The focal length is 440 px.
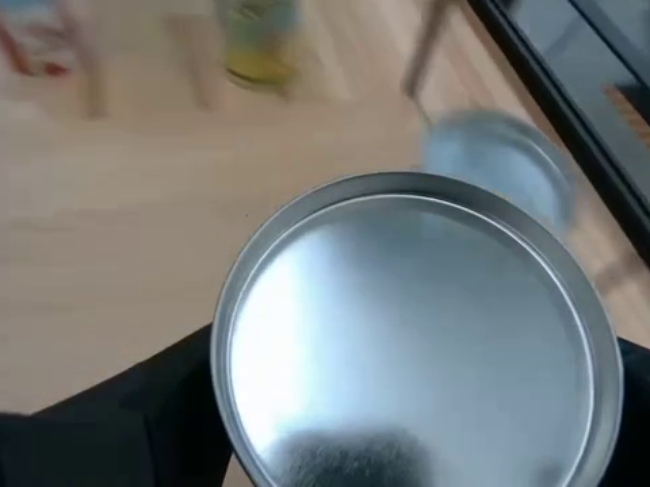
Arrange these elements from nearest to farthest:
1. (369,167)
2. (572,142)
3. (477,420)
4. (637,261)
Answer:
(477,420), (369,167), (637,261), (572,142)

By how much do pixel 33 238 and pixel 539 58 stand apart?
0.450 meters

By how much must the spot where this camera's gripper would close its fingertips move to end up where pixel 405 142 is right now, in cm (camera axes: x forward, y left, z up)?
(20.5, -4.0, 9.2)

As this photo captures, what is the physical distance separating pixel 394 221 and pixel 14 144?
0.918 ft

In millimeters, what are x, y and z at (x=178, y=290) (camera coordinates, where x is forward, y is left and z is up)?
(239, 78, -25)

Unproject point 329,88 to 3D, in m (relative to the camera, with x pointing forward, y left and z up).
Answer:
(0.395, -0.005, 0.140)

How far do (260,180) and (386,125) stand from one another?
0.345 feet

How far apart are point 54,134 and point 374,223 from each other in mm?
270

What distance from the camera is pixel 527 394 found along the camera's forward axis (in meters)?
0.075

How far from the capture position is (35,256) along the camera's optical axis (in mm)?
241

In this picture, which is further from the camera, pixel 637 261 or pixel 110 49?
pixel 110 49

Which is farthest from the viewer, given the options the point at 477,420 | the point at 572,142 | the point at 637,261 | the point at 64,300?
the point at 572,142

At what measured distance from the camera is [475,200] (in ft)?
0.296

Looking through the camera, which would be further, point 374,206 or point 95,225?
point 95,225

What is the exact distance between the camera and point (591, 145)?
36.8 cm

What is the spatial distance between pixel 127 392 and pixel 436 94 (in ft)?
1.312

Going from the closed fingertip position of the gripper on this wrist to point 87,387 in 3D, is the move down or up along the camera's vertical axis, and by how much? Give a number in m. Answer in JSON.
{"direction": "down", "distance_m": 0.048}

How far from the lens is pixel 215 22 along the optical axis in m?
0.429

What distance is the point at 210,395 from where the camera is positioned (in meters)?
0.078

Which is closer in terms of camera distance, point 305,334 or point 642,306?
point 305,334

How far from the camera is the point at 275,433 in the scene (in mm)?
73

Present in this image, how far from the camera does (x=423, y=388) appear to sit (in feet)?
0.250

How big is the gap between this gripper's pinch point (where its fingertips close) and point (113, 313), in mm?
175

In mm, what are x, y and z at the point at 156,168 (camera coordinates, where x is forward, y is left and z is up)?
(279, 104, 47)

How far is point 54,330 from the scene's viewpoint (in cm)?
22.2

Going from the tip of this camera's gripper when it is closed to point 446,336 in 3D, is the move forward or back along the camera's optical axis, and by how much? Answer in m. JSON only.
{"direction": "back", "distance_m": 0.028}

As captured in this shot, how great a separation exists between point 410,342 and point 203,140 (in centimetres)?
25.1
